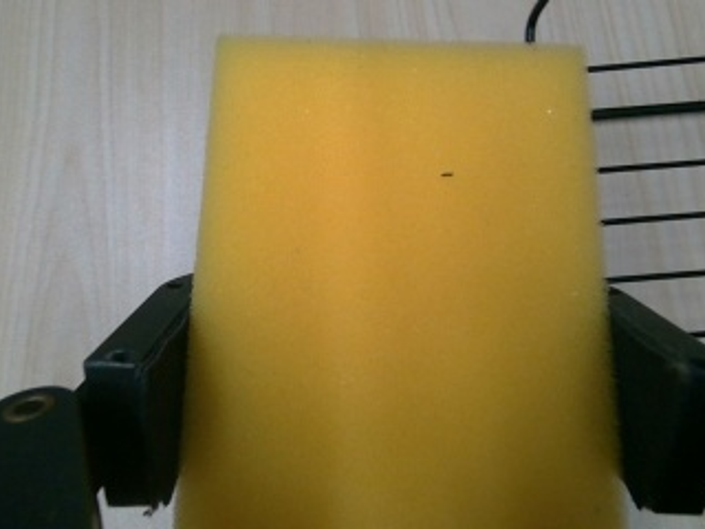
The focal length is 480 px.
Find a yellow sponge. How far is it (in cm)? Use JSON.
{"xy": [399, 402], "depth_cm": 7.3}
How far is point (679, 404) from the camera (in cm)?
6.3
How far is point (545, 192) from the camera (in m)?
0.08
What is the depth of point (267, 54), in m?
0.08
